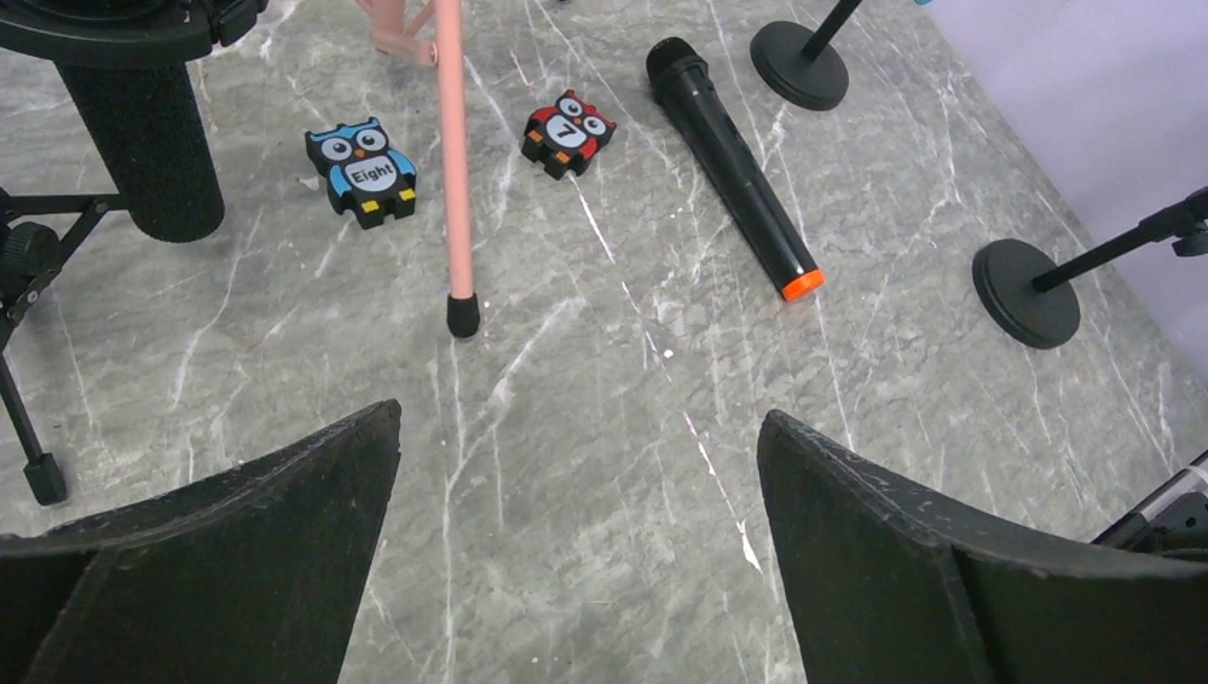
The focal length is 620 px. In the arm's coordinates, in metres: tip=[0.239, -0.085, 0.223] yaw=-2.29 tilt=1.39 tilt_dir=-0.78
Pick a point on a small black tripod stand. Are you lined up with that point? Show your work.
Small black tripod stand: at (36, 255)
Spot straight below the gripper: (459, 557)
Gap right in the picture ≈ -0.202 m
Gap up in the picture ≈ 0.101 m
Picture right, in the arm's axes = (cos(yaw), sin(yaw)) = (cos(-2.29), sin(-2.29)) = (-0.659, -0.752)
Picture up, in the arm's axes = (-sin(yaw), cos(yaw)) = (0.752, -0.659)
Move = gap right × picture right + gap up × picture up = -0.202 × (-0.659, -0.752) + 0.101 × (0.752, -0.659) = (0.209, 0.085) m
New position = tip + move = (0.239, -0.085) + (0.209, 0.085) = (0.448, 0.000) m
Length of the move = √(0.209² + 0.085²) = 0.226 m
Lined up (within 0.02 m)? 0.226 ≥ 0.02, so no
